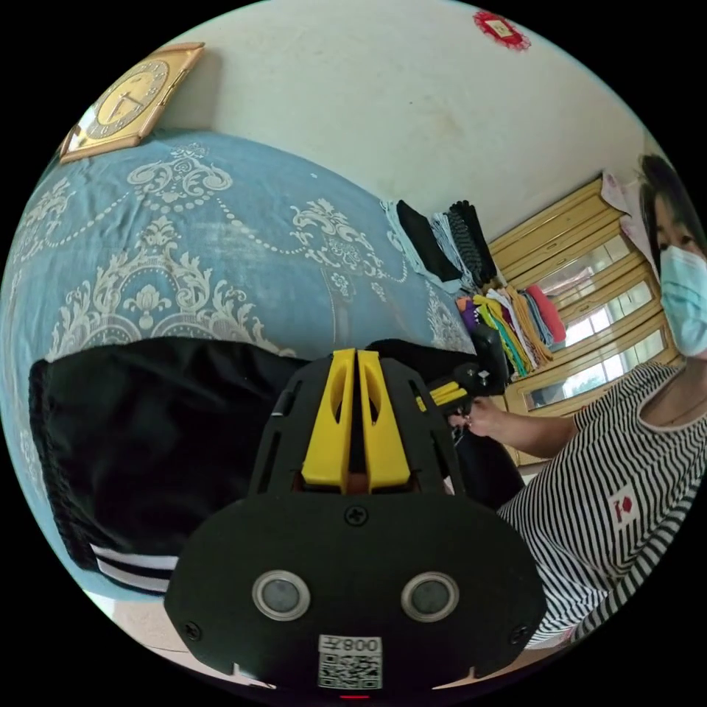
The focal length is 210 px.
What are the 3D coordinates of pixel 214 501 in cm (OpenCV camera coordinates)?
(-17.1, 16.7, 17.5)

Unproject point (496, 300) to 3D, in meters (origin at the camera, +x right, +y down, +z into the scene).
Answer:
(0.748, -0.328, 0.952)

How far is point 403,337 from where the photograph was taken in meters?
0.60

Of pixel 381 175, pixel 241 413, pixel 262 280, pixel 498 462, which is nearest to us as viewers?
pixel 241 413

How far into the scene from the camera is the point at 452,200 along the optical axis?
1.12 m

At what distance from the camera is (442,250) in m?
1.11

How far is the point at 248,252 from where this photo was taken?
0.36 m

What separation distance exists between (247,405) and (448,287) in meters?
1.13

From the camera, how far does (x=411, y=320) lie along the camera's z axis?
66.8 cm

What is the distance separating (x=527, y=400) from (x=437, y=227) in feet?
6.44

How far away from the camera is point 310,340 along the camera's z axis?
1.286ft

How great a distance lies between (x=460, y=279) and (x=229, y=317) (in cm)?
121.0

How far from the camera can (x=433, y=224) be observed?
1.15 m

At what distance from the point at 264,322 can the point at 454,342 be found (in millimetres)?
783

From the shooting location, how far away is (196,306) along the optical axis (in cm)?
26.9

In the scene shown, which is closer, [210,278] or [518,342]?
[210,278]

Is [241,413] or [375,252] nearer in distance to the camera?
[241,413]

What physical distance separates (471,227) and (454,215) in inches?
5.94

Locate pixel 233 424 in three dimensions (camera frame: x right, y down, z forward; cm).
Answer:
(-16.1, 8.1, 23.1)

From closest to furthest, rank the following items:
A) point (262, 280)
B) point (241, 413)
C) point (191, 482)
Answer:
point (191, 482) → point (241, 413) → point (262, 280)

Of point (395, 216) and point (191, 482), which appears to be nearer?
point (191, 482)

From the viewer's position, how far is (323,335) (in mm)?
418

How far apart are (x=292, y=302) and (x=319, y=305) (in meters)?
0.07
